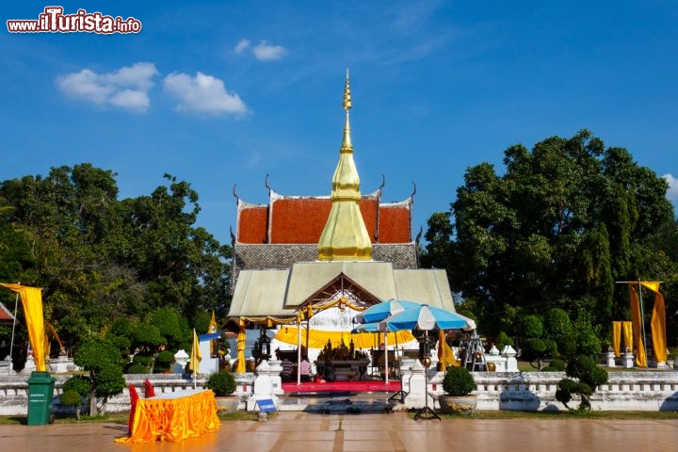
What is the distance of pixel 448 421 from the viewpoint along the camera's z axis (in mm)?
13070

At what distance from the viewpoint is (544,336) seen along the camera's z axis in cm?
2812

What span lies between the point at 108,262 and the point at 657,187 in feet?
98.1

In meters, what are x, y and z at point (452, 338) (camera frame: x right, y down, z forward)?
(3.91, 3.88, 24.19)

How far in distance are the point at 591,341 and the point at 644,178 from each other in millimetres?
22330

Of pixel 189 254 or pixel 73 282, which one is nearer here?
pixel 73 282

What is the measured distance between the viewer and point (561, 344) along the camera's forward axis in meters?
14.8

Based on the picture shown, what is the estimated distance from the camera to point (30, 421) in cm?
1317

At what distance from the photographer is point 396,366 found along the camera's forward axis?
21203 mm

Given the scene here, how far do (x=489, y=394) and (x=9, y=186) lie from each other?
37888 millimetres

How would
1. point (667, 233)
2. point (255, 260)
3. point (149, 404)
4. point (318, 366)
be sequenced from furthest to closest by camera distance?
point (667, 233) → point (255, 260) → point (318, 366) → point (149, 404)

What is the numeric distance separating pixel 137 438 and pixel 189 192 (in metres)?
34.3

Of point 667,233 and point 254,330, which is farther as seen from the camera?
point 667,233

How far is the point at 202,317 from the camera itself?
3738 centimetres

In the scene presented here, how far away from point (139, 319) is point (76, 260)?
5175mm

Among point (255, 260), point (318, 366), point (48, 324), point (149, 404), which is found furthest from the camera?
point (255, 260)

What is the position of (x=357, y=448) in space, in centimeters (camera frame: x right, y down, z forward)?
(26, 318, 1001)

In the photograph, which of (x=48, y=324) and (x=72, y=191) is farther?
(x=72, y=191)

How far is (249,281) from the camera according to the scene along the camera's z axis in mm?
29516

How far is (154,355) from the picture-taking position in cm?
2330

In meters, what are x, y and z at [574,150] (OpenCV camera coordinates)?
(13.82, -4.44, 41.09)

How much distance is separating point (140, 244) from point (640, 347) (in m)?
28.9

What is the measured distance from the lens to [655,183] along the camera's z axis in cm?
3762
